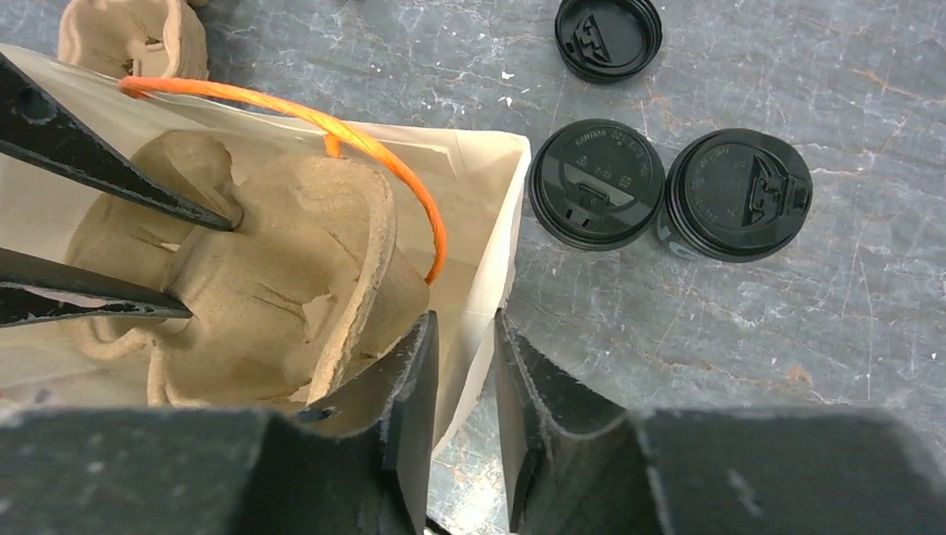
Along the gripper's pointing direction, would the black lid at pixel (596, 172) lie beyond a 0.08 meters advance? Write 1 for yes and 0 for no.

1

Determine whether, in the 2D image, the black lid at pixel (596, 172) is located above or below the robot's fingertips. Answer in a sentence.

The black lid at pixel (596, 172) appears above the robot's fingertips in the 2D image.

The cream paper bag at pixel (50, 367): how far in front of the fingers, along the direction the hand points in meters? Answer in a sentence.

That'd be 0.020 meters.

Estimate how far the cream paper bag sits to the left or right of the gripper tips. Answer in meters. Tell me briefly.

Should be 0.187 meters left.

